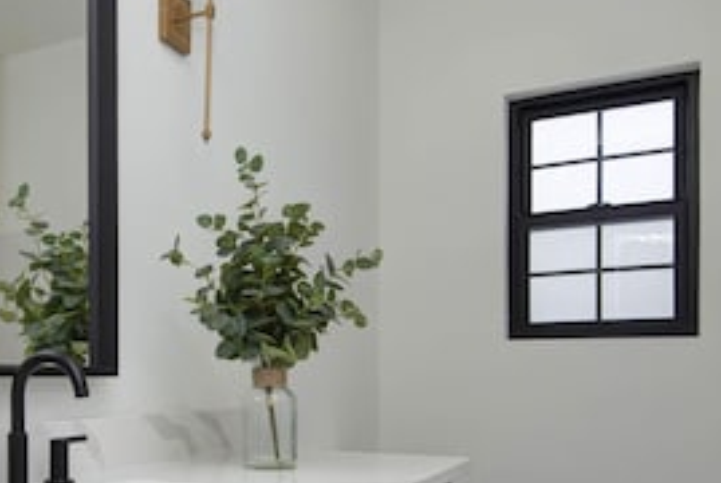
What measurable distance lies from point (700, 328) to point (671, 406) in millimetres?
246

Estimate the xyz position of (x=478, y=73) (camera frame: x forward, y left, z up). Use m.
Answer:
(3.11, -0.36, 0.55)

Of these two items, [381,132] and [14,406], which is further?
[381,132]

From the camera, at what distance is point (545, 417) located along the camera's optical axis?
2869mm

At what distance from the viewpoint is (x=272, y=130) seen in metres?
2.29

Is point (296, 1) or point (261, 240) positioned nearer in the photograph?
point (261, 240)

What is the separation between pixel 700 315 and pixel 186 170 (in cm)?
171

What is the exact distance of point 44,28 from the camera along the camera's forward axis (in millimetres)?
1401

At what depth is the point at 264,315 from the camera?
5.40 feet

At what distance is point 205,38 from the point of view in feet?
6.43

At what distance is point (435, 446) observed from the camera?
296cm

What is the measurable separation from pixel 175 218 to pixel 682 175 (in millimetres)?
1774

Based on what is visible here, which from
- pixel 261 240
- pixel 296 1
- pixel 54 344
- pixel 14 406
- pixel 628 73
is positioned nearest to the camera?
pixel 14 406

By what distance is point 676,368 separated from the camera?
9.12ft

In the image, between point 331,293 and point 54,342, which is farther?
point 331,293

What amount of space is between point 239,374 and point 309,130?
863mm

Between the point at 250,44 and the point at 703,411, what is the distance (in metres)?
1.72

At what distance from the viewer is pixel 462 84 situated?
123 inches

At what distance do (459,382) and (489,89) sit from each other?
3.24ft

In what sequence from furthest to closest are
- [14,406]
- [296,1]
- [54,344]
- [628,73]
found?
[628,73] > [296,1] > [54,344] > [14,406]

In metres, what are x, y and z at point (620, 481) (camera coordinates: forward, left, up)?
(2.77, -0.79, -0.76)

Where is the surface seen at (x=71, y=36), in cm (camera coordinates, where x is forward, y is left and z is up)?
(146, 51, 36)

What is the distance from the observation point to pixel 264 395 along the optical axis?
64.2 inches
